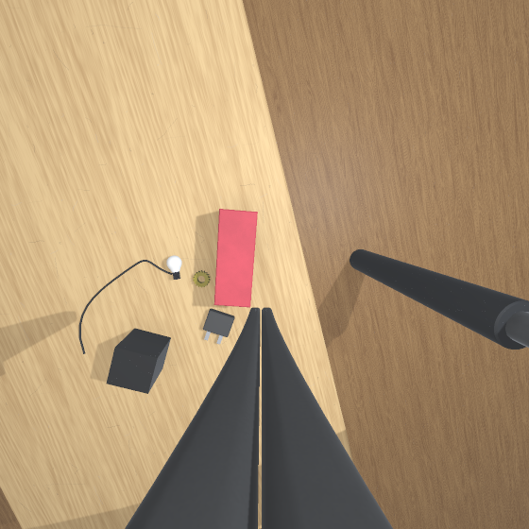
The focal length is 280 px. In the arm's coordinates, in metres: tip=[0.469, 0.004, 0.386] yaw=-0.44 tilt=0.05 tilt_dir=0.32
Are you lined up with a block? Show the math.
Block: at (235, 257)
Where the gripper would land: (254, 247)
Offset right in the image ≈ -0.028 m
Offset up in the image ≈ -0.006 m
Image right, in the arm's axes = (cos(yaw), sin(yaw)) = (cos(-0.44), sin(-0.44)) = (0.905, -0.426)
Image up, in the arm's axes = (-sin(yaw), cos(yaw)) = (0.426, 0.905)
Move = offset right × image right + offset up × image up = -0.028 × (0.905, -0.426) + (-0.006) × (0.426, 0.905) = (-0.028, 0.006) m
Goal = tip + move = (0.469, 0.004) + (-0.028, 0.006) = (0.441, 0.010) m
Length of the move = √((-0.028)² + 0.006²) = 0.029 m
Lined up (within 0.02 m)? 0.029 ≥ 0.02, so no
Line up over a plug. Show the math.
Plug: at (218, 324)
Where the gripper would land: (254, 247)
Offset right in the image ≈ -0.060 m
Offset up in the image ≈ -0.126 m
Image right, in the arm's axes = (cos(yaw), sin(yaw)) = (cos(-0.44), sin(-0.44)) = (0.905, -0.426)
Image up, in the arm's axes = (-sin(yaw), cos(yaw)) = (0.426, 0.905)
Move = offset right × image right + offset up × image up = -0.060 × (0.905, -0.426) + (-0.126) × (0.426, 0.905) = (-0.108, -0.088) m
Goal = tip + move = (0.469, 0.004) + (-0.108, -0.088) = (0.361, -0.084) m
Length of the move = √((-0.108)² + (-0.088)²) = 0.139 m
Lined up before the move (within 0.02 m)? 0.139 ≥ 0.02, so no
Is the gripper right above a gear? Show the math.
Gear: at (201, 282)
Where the gripper would land: (254, 247)
Offset right in the image ≈ -0.087 m
Offset up in the image ≈ -0.057 m
Image right, in the arm's axes = (cos(yaw), sin(yaw)) = (cos(-0.44), sin(-0.44)) = (0.905, -0.426)
Image up, in the arm's axes = (-sin(yaw), cos(yaw)) = (0.426, 0.905)
Move = offset right × image right + offset up × image up = -0.087 × (0.905, -0.426) + (-0.057) × (0.426, 0.905) = (-0.103, -0.015) m
Goal = tip + move = (0.469, 0.004) + (-0.103, -0.015) = (0.366, -0.011) m
Length of the move = √((-0.103)² + (-0.015)²) = 0.104 m
Lined up (within 0.02 m)? 0.104 ≥ 0.02, so no
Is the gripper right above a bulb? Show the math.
Bulb: at (175, 265)
Where the gripper would land: (254, 247)
Offset right in the image ≈ -0.124 m
Offset up in the image ≈ -0.025 m
Image right, in the arm's axes = (cos(yaw), sin(yaw)) = (cos(-0.44), sin(-0.44)) = (0.905, -0.426)
Image up, in the arm's axes = (-sin(yaw), cos(yaw)) = (0.426, 0.905)
Move = offset right × image right + offset up × image up = -0.124 × (0.905, -0.426) + (-0.025) × (0.426, 0.905) = (-0.123, 0.030) m
Goal = tip + move = (0.469, 0.004) + (-0.123, 0.030) = (0.346, 0.034) m
Length of the move = √((-0.123)² + 0.030²) = 0.127 m
Lined up (within 0.02 m)? 0.127 ≥ 0.02, so no
